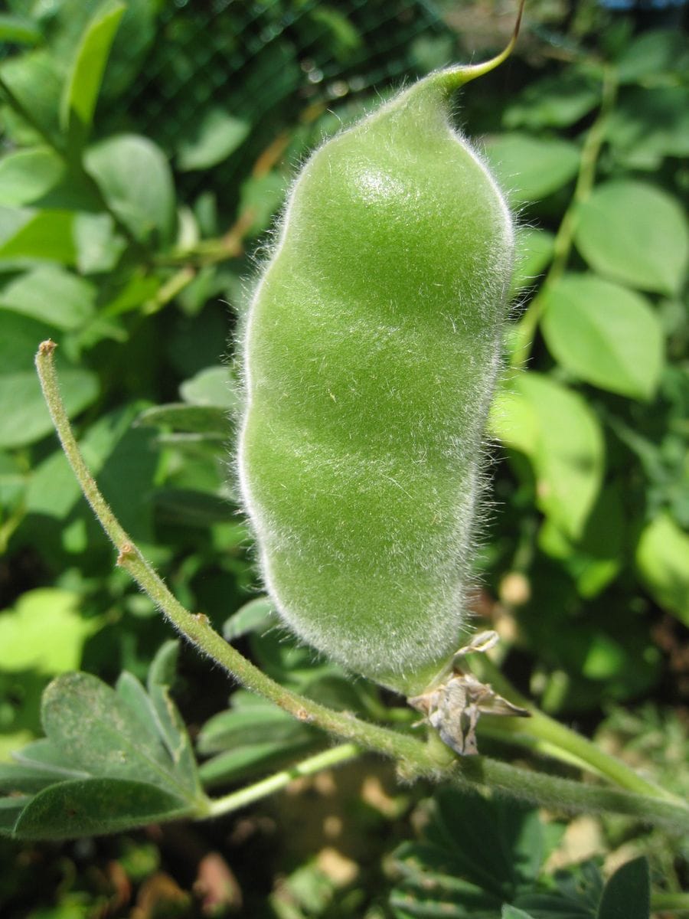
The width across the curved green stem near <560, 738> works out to 0.4 cm.
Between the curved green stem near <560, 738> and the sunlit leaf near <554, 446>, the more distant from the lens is the sunlit leaf.
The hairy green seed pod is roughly 2.6 cm across.
